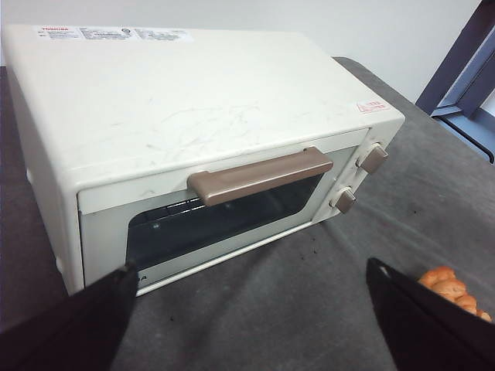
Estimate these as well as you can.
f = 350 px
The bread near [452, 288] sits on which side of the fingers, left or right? Right.
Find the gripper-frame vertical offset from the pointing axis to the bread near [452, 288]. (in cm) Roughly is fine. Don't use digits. Down twenty-one centimetres.
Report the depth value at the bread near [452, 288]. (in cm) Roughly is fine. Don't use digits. Forty-five centimetres.
